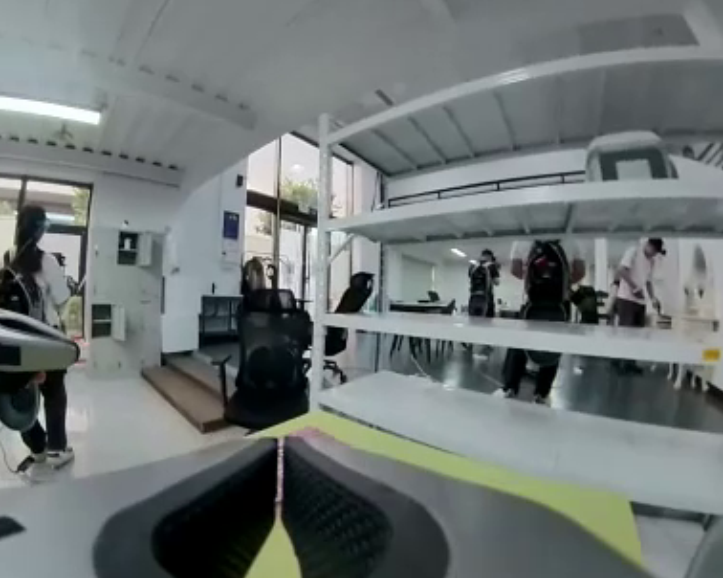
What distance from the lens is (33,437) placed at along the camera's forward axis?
87.3 cm

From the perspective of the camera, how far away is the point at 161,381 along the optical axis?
2465 mm

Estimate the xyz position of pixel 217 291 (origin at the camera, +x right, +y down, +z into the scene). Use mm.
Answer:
(-2192, 35, 4047)

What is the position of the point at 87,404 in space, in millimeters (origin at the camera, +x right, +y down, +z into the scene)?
(-2423, 1083, 1739)

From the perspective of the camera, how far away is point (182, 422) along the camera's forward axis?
192.8 cm

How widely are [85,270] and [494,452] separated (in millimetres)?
4405

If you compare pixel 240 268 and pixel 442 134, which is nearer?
pixel 442 134

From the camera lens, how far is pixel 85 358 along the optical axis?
2.353m

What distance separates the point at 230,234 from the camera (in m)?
4.247

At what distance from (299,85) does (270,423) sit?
8.277 feet

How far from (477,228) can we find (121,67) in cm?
262.2

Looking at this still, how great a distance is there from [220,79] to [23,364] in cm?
262.2

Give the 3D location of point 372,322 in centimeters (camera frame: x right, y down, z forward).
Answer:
(4.3, 13.0, 114.7)

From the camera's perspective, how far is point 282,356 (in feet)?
5.967

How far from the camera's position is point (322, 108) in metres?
2.248

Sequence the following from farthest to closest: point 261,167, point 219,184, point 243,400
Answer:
point 261,167
point 219,184
point 243,400

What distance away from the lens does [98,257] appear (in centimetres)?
235.8

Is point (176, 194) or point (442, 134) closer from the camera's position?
point (442, 134)

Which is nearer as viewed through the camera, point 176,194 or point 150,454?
point 150,454

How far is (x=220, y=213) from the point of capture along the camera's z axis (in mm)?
4103

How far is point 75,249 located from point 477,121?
4305 millimetres

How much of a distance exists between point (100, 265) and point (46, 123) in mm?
1708

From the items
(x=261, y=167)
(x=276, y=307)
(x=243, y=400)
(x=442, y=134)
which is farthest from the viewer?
(x=261, y=167)
